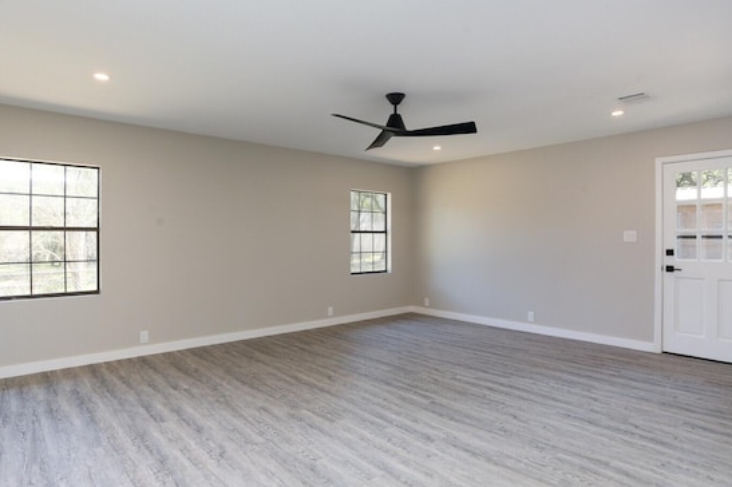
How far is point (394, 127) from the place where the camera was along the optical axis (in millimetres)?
3910

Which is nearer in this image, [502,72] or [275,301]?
[502,72]

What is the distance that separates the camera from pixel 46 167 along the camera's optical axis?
447 cm

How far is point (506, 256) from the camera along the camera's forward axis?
6594 millimetres

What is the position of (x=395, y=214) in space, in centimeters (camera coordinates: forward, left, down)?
(766, -49, -48)

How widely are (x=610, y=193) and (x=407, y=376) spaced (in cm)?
344

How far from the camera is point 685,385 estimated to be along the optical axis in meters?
4.07

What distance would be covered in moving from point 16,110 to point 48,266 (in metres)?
1.51

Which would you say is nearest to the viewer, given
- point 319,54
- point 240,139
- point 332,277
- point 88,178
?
point 319,54

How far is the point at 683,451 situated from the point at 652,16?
255 centimetres

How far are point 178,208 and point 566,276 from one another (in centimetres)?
491

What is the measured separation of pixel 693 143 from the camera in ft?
16.4

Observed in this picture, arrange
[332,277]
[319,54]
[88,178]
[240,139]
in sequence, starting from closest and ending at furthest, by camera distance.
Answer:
1. [319,54]
2. [88,178]
3. [240,139]
4. [332,277]

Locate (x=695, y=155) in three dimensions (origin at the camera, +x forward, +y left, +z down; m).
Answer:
(4.97, -3.52, -0.94)

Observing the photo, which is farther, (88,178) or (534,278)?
(534,278)

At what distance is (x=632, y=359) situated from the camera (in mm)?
4960

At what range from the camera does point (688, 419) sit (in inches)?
130

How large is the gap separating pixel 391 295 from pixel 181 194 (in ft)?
12.3

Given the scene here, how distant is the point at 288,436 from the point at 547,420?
1.82 metres

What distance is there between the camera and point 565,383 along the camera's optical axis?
13.6 feet

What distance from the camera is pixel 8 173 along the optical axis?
14.0ft

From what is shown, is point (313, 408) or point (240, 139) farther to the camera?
point (240, 139)

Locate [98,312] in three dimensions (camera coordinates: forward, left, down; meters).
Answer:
(4.69, 2.78, 0.72)
